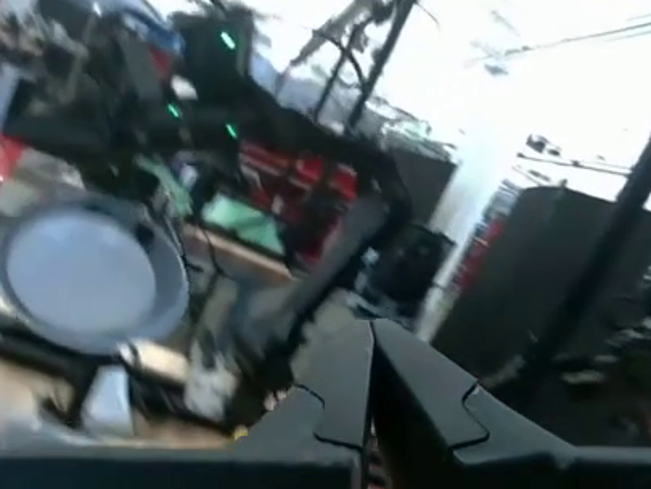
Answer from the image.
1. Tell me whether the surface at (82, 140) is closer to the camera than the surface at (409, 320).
Yes
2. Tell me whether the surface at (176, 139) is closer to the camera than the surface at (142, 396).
Yes
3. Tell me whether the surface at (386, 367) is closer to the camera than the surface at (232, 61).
Yes
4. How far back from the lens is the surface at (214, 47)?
Around 479 millimetres
